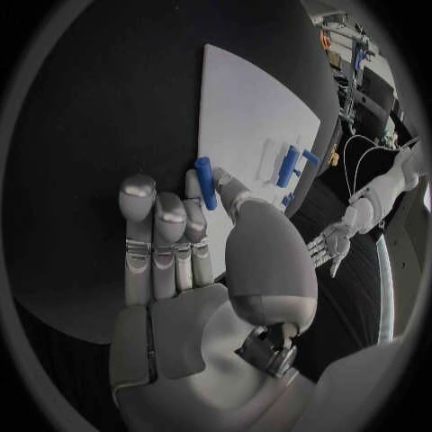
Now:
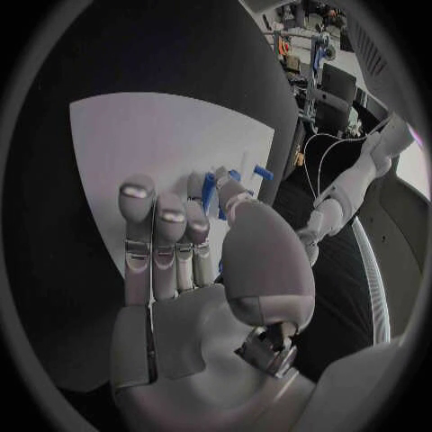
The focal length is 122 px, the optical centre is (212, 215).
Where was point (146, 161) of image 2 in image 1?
[243, 112]
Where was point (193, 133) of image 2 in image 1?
[273, 104]
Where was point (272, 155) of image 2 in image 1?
[315, 144]
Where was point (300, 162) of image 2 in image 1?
[335, 162]
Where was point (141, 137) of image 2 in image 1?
[245, 92]
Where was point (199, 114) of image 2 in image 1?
[279, 91]
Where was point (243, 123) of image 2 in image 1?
[302, 108]
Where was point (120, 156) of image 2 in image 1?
[228, 99]
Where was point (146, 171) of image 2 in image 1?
[242, 120]
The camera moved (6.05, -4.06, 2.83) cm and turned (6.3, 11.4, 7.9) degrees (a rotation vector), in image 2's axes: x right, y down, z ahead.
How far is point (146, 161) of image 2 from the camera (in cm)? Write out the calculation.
Same point in image 1: (243, 112)
Lens distortion: too large to triangulate
Estimated depth ≈ 10.0 cm
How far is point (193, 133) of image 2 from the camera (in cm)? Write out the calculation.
Same point in image 1: (273, 104)
Lens distortion: too large to triangulate
Estimated depth ≈ 12.3 cm
